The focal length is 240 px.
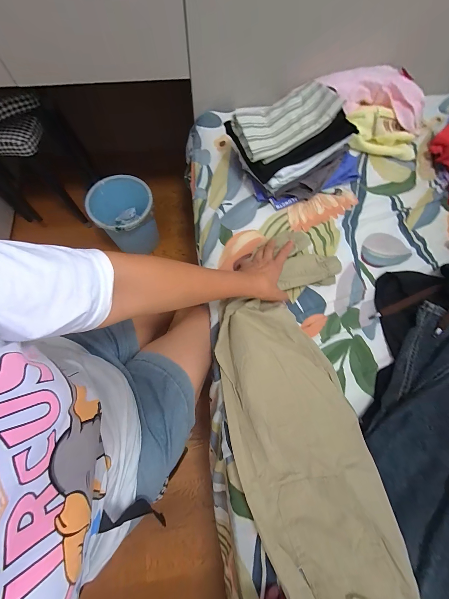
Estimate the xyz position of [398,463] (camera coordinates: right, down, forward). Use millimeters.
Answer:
(288, 270, 402)

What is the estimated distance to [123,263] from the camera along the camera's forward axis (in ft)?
0.96

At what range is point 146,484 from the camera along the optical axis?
39.6 centimetres

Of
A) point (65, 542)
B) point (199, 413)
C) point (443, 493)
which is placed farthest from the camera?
point (199, 413)

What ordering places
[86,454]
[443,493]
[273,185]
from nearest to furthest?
[86,454] < [443,493] < [273,185]

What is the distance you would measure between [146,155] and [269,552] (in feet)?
4.68

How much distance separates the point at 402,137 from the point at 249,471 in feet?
2.85

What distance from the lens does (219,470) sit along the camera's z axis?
1.688 feet

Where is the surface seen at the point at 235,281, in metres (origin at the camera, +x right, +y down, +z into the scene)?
(0.017, -0.029, 0.393)

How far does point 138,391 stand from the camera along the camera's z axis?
450 millimetres

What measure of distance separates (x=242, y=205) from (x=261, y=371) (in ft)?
1.32

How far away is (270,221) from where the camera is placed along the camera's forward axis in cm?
59.3

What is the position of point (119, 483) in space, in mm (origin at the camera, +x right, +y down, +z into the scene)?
(-144, 253, 335)

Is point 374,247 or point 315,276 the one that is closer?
point 315,276

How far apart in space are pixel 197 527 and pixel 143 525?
0.18 metres

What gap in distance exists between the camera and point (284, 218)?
0.59 m

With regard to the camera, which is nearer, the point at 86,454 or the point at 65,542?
the point at 65,542

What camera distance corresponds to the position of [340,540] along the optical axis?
378 mm

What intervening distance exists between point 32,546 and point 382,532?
0.46m

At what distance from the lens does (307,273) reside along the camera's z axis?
49.5cm

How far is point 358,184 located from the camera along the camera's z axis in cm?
62.9

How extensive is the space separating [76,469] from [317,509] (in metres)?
0.39

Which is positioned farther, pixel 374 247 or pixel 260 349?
pixel 374 247
